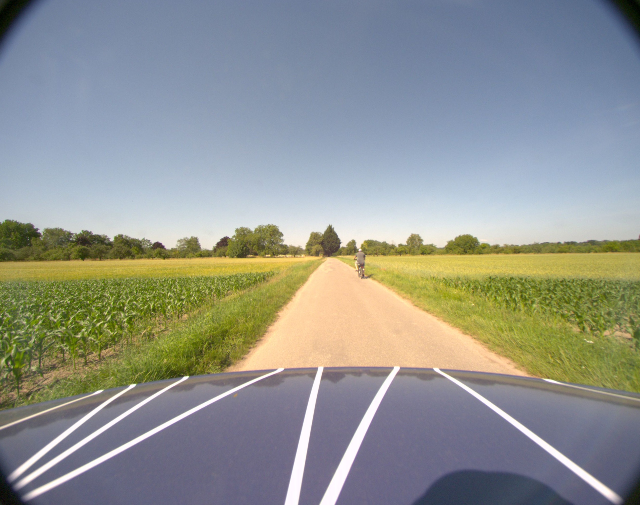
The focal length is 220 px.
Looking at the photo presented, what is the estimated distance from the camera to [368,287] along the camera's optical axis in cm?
1065

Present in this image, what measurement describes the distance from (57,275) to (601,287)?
43127mm

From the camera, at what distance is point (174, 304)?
24.0 ft

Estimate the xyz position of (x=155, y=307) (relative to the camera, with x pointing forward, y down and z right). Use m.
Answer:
(6.52, 1.53, -4.81)

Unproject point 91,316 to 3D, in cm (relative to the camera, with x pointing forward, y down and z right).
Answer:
(598, 163, -613)

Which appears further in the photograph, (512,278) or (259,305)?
(512,278)

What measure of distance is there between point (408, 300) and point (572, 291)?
8.13 meters

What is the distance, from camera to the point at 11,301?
375 inches

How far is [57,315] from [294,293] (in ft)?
23.1

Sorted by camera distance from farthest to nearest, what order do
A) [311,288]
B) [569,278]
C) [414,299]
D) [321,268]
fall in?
[321,268], [569,278], [311,288], [414,299]

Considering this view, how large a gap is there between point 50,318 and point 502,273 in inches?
830

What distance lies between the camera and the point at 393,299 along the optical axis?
315 inches

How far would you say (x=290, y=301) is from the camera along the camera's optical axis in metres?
7.73

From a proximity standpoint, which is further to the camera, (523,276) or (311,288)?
(523,276)

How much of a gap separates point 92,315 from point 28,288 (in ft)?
45.8

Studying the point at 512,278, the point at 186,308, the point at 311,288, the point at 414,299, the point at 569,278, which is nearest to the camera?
the point at 186,308

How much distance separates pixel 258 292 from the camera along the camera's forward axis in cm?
1002

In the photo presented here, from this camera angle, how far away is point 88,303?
26.2 feet

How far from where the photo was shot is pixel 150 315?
6.07 meters

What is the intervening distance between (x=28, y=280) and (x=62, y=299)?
60.7 feet

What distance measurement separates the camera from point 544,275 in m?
14.6

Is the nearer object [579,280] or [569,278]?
[579,280]

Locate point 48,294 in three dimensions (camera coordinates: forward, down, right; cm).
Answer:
(1156, 202, -1403)
